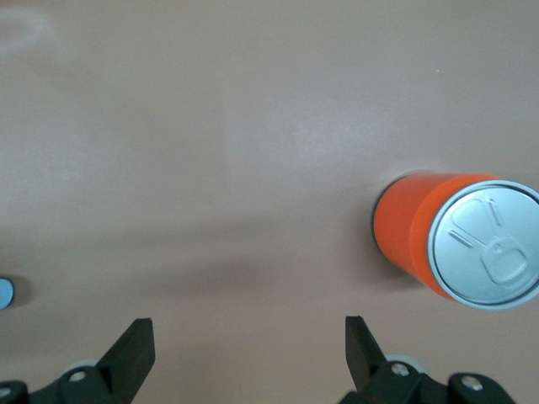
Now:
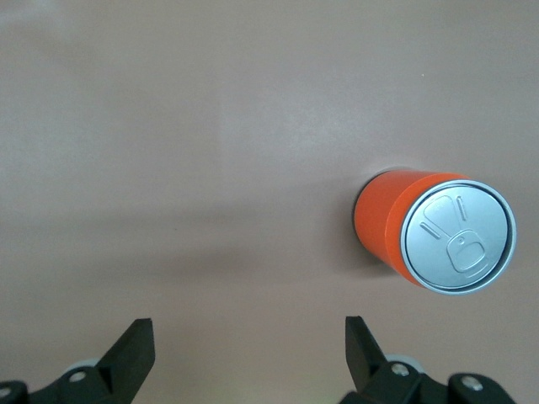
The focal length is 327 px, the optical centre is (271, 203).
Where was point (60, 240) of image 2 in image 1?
[68, 267]
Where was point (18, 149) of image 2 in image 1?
[24, 176]
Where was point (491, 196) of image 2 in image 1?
[529, 197]
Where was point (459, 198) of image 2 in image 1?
[491, 201]
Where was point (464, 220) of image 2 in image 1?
[499, 225]
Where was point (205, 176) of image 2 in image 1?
[212, 192]
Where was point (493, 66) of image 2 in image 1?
[516, 56]
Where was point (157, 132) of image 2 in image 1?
[161, 150]
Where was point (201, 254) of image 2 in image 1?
[213, 275]
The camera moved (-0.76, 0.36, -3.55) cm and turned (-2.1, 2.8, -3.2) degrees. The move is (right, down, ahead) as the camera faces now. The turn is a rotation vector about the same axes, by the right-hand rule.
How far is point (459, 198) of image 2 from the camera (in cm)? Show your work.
Same point in image 1: (491, 201)
Lens distortion: small
Corrected for the turn = (491, 201) rotated by (2.1, -2.8, 3.2) degrees = (469, 201)
Shift in x = 469 - 459 = 10 px
Pixels from centre = 469 - 271 = 198 px
Depth = (focal length · move right - pixels from centre · move ahead) / shift = (327 · (-0.76) - 198 · (-3.55)) / 10 = (-248.52 - (-702.9)) / 10 = 454.38 / 10 = 45.4 cm
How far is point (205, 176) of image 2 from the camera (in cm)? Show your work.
Same point in image 1: (212, 192)
Lens distortion: small
Corrected for the turn = (212, 192) rotated by (2.1, -2.8, 3.2) degrees = (196, 176)
Shift in x = 196 - 205 = -9 px, too small to triangulate
Estimated depth ≈ 63.4 cm
